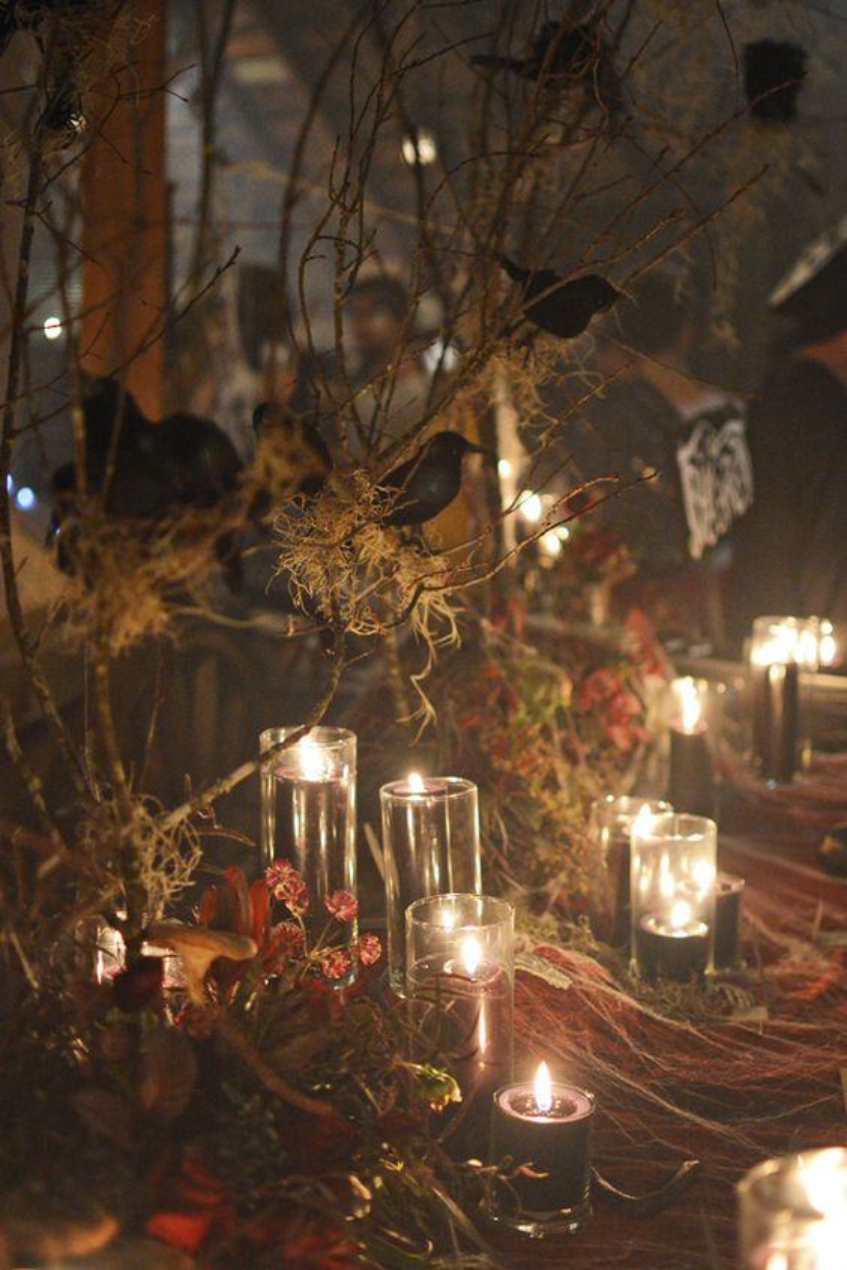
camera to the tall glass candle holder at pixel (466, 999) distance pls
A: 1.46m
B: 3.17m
A
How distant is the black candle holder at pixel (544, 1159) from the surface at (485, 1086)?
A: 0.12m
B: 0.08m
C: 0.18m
B
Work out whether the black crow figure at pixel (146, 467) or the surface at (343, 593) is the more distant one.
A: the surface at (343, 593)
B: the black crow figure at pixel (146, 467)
A
